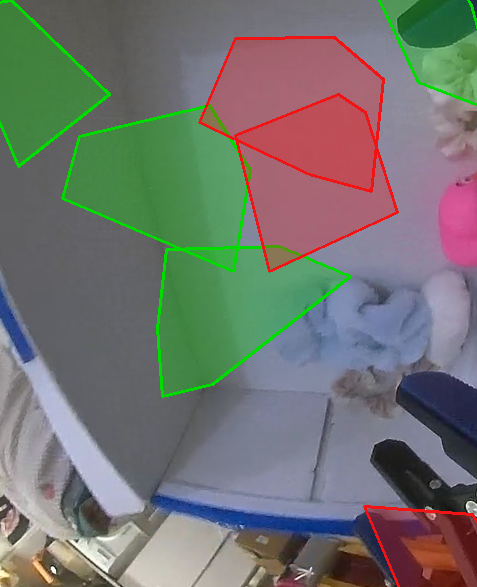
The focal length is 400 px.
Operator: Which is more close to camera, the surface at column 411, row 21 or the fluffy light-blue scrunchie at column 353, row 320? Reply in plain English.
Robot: The closer one is the surface at column 411, row 21.
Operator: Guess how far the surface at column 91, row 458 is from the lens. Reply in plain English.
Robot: It's 29.3 cm away.
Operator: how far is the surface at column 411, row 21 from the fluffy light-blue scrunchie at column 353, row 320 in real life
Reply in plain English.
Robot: Roughly 15.7 cm.
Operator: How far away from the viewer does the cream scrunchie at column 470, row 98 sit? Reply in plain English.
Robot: It's about 13.6 cm away.
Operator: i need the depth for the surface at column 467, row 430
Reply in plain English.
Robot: Around 7.6 cm.
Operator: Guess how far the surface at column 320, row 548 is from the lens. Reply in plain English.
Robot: That's 147.3 cm.
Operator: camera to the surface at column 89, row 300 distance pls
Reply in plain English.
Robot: Depth: 20.4 cm.
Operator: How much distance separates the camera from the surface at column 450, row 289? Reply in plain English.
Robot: Depth: 19.6 cm.
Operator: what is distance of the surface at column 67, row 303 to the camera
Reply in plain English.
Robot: It's about 18.9 cm away.
